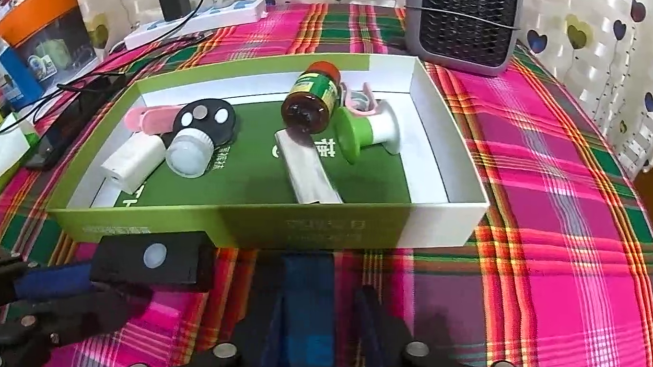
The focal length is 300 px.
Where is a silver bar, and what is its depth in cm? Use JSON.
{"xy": [312, 187], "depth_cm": 14.8}
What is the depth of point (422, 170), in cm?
16.7
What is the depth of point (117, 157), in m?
0.16
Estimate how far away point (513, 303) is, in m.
0.12
